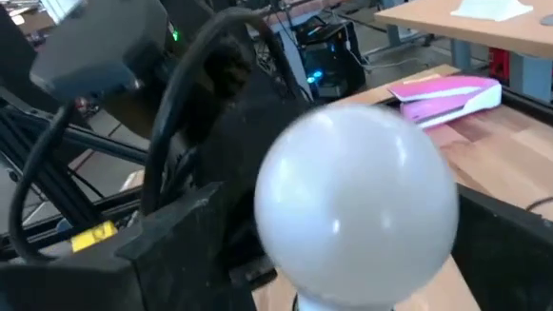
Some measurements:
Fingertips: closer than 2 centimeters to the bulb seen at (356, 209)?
No.
